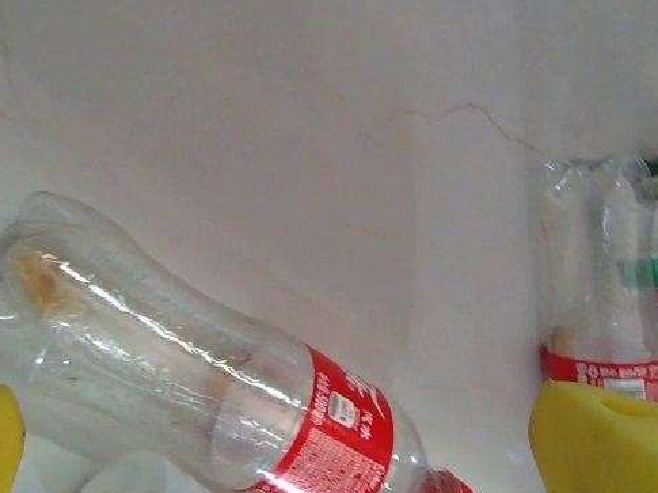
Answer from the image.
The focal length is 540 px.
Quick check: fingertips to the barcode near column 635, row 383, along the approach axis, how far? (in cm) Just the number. 15
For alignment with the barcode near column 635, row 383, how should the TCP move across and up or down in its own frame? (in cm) right: 20 and down: 14
